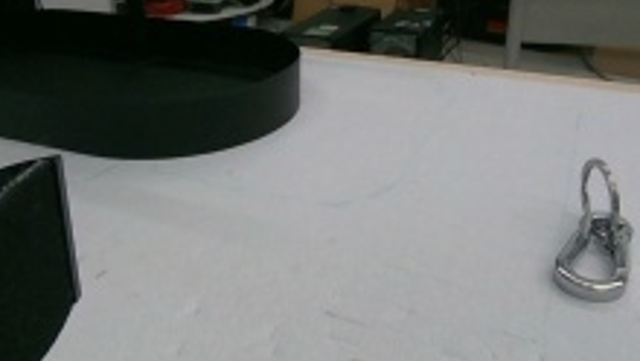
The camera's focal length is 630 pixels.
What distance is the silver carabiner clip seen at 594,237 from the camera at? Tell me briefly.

24.4 centimeters, roughly.

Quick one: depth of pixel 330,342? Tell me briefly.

Its depth is about 19.8 centimeters.

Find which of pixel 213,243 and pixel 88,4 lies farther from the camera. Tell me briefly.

Pixel 88,4 lies farther out.

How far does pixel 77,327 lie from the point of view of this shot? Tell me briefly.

20.4 centimeters from the camera.

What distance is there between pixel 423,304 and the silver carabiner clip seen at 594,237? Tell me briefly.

It's about 7.9 centimeters.

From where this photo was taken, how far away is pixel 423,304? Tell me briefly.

It's roughly 21.4 centimeters from the lens.

